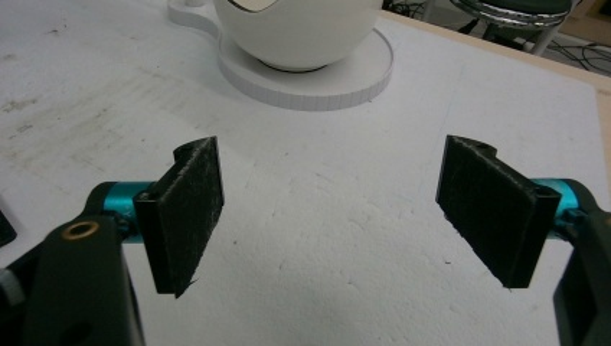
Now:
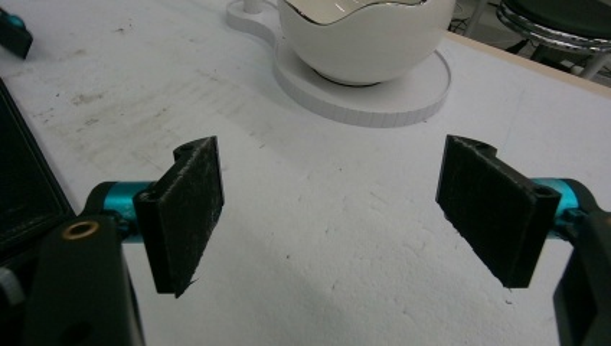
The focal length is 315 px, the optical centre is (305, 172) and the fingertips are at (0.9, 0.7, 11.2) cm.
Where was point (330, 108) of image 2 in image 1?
[275, 96]
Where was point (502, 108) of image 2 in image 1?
[443, 83]
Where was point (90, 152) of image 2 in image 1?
[24, 159]
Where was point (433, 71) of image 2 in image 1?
[374, 50]
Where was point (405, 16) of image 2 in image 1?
out of view
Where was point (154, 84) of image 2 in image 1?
[94, 85]
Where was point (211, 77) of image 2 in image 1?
[153, 73]
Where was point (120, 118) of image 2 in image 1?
[57, 122]
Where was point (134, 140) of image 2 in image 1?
[73, 143]
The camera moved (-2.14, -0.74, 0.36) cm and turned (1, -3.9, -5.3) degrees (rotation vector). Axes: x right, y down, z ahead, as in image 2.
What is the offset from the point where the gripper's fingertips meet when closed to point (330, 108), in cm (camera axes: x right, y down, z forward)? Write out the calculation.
Match in image 1: (275, 96)
Lens distortion: small
Without the rotation = (275, 96) rotated by (-1, 3.9, 5.3) degrees = (303, 101)
Disparity in x = 303 - 330 = -27 px
Pixels from centre = 303 - 305 = -2 px
Depth = (focal length * move right - pixels from centre * move ahead) / disparity = (315 * (-2.14) - (-2) * 0.36) / (-27) = (-674.1 - (-0.72)) / (-27) = -673.38 / (-27) = 24.9 cm
Right of the camera = (x - centre x) * depth / focal length = (330 - 305) * 24.9 / 315 = 2.0 cm
Down from the camera = (y - centre y) * depth / focal length = (108 - 172) * 24.9 / 315 = -5.1 cm
From the fingertips = (right, down, depth) - fingertips = (2.0, -5.1, 24.9) - (0.9, 0.7, 11.2) = (1.1, -5.8, 13.7) cm
Would closing now pinch that exact spot? no
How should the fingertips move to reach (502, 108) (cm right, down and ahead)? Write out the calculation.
Match in image 1: (443, 83)
Lens distortion: small
Without the rotation = (443, 83) rotated by (-1, 3.9, 5.3) degrees = (476, 100)
Disparity in x = 476 - 502 = -26 px
Pixels from centre = 476 - 305 = 171 px
Depth = (focal length * move right - pixels from centre * move ahead) / disparity = (315 * (-2.14) - 171 * 0.36) / (-26) = (-674.1 - 61.56) / (-26) = -735.66 / (-26) = 28.3 cm
Right of the camera ≈ 17.9 cm
Down from the camera ≈ -5.8 cm
From the fingertips = (right, down, depth) - fingertips = (17.9, -5.8, 28.3) - (0.9, 0.7, 11.2) = (17.0, -6.5, 17.1) cm
Would closing now pinch that exact spot? no
